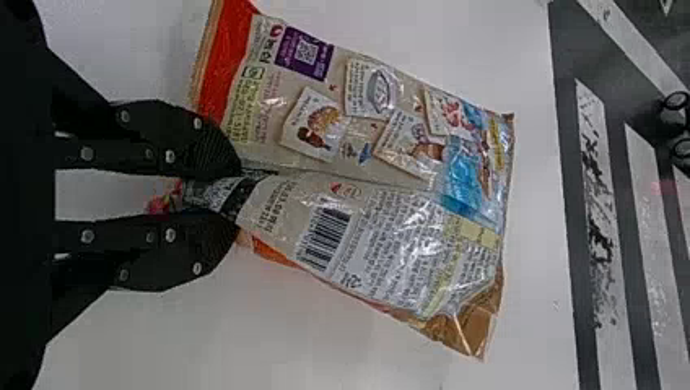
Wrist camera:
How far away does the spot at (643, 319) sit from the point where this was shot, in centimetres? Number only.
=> 219.1
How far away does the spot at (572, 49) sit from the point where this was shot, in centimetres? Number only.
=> 249.9
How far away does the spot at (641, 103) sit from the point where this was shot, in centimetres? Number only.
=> 311.9
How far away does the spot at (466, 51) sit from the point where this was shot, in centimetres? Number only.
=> 38.6
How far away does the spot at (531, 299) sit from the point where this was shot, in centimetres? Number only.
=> 35.2
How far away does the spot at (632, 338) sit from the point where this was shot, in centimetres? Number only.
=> 205.4
